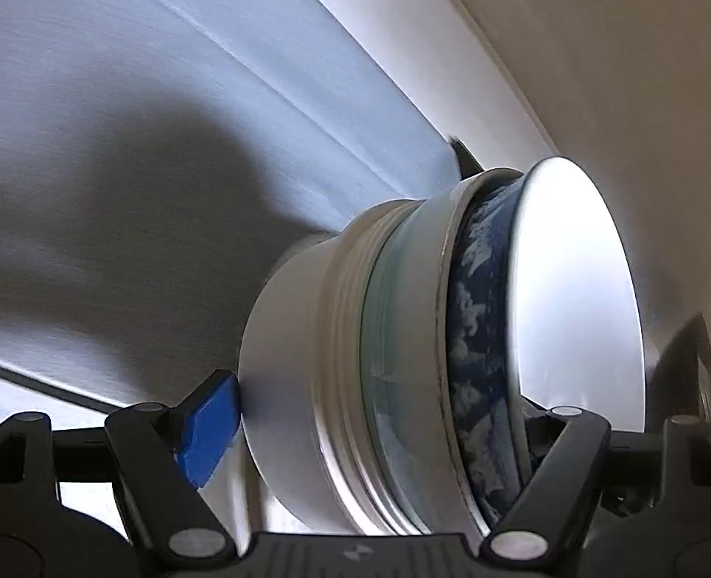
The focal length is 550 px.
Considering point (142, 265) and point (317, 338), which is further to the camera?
point (142, 265)

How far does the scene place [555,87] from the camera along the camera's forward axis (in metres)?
0.573

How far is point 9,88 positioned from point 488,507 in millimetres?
174

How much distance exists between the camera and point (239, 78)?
220 millimetres

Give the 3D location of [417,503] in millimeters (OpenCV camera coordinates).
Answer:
(14, 50, 121)

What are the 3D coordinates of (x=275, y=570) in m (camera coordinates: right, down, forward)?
(-0.009, 0.033, 0.058)

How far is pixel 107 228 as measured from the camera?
15.7 cm

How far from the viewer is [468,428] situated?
11.1 cm

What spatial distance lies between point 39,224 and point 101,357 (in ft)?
0.139

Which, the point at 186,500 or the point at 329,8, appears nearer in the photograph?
the point at 186,500

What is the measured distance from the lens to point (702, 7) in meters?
0.440

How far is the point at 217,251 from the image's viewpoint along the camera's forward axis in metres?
0.192

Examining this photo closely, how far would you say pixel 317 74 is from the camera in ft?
0.879

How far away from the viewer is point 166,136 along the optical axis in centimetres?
18.3

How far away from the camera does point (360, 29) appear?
12.38 inches

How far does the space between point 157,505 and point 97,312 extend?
0.309 ft

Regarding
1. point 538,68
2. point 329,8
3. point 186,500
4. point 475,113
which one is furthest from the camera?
point 538,68

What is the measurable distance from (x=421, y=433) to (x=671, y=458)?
55 millimetres

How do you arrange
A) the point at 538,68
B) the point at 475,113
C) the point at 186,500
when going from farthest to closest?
1. the point at 538,68
2. the point at 475,113
3. the point at 186,500

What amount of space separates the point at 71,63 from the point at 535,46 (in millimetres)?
506

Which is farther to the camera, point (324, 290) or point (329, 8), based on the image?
point (329, 8)

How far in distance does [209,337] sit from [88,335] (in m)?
0.046

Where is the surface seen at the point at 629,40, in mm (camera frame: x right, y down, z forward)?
(300, -269, 498)
